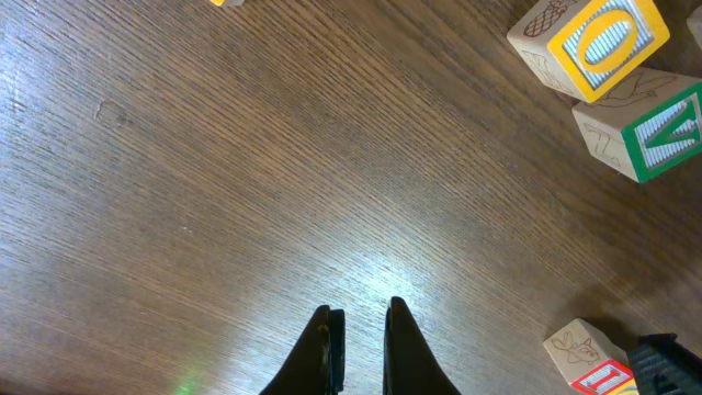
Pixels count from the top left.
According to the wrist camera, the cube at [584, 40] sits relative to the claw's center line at 68 mm up.
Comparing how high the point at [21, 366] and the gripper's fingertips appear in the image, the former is lower.
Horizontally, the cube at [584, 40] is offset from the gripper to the right.
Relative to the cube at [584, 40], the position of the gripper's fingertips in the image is lower.
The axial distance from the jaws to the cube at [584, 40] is 55 mm.
